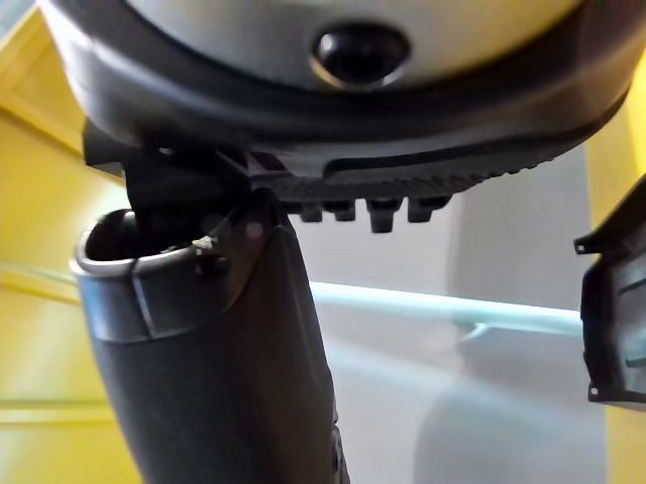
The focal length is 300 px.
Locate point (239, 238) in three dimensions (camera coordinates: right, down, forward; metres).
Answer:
(-0.020, -0.002, 0.069)

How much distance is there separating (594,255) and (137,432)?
25.1 centimetres

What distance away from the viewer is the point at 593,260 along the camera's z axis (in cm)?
20.1

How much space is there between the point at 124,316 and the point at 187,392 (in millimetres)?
21

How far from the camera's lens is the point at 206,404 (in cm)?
6.6

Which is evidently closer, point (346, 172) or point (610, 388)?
point (346, 172)

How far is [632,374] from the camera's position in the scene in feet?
0.503

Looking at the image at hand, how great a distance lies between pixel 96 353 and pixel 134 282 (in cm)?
2.2

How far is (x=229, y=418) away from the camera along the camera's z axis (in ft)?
0.219

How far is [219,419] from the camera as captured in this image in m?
0.067

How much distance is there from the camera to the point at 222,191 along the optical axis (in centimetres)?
6.8

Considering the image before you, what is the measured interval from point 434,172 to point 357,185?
0.062 feet

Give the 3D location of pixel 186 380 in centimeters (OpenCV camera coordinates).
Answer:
(-3.0, 2.8, 6.5)

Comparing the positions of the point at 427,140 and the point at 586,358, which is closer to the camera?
the point at 427,140

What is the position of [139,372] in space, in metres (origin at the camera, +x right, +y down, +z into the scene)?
(-0.041, 0.027, 0.067)

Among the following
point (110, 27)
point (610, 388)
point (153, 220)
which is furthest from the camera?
point (610, 388)

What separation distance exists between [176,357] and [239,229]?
0.099 feet

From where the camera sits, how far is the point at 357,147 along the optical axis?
6.2 centimetres

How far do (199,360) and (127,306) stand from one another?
0.019 metres

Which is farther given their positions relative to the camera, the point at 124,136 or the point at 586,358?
the point at 586,358

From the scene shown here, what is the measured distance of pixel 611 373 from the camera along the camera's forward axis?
6.74 inches

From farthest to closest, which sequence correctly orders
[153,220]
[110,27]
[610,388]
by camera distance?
[610,388] → [153,220] → [110,27]

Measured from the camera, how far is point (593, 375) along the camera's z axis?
0.190 m
